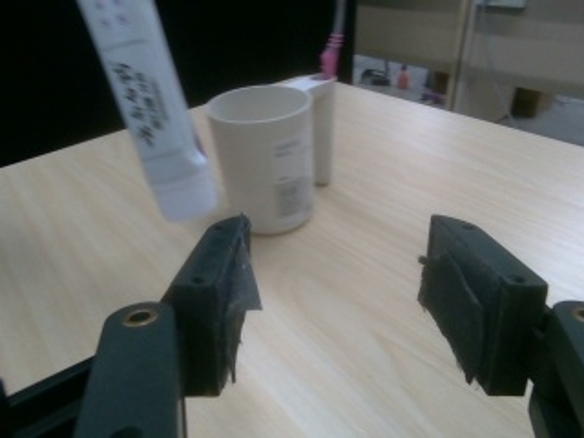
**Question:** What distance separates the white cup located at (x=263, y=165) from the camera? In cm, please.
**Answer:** 27.4 centimeters

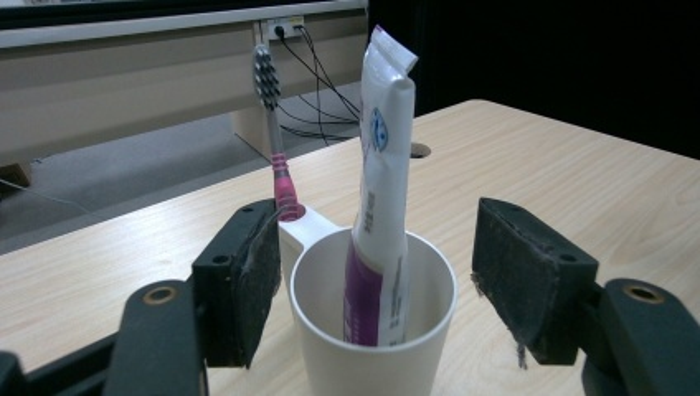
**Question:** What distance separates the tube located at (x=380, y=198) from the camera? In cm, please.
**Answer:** 11.1 centimeters

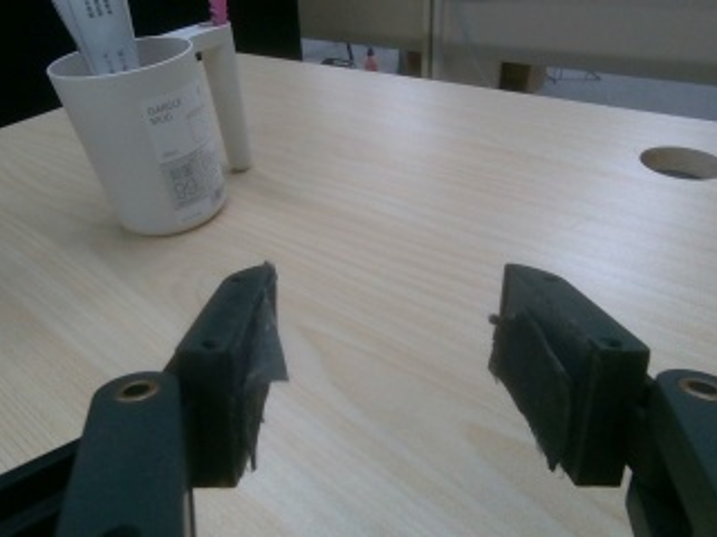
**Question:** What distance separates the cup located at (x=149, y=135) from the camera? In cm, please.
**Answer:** 24.9 centimeters

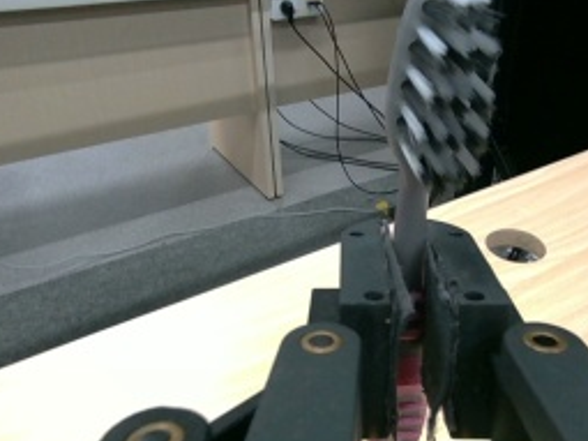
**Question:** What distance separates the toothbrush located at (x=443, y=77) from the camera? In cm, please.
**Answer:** 7.5 centimeters

